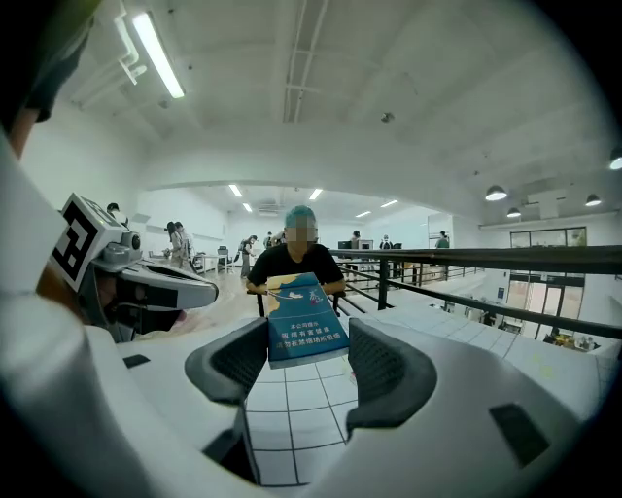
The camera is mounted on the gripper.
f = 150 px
(1) In this photo, does the blue carton near <304, 326> lie less than 0.24 m from the point the shot was taken from? Answer yes or no.
Solution: yes
(2) How far off is the surface at <275, 115> from whoever took this picture? Reply in plain English.
Solution: Looks like 2.1 m.
(3) Depth to the surface at <387, 167>, please. Reply in plain English.
Solution: Estimated at 2.7 m.
(4) Is the surface at <423, 197> located more distant from the camera compared to the surface at <295, 148>? Answer yes or no.
Solution: yes
(5) How far does the camera sit from the surface at <175, 194>? Reply in plain English.
Solution: Its depth is about 2.8 m.
(6) What is the depth value of the surface at <224, 231>? Reply in plain English.
Solution: That's 5.0 m.
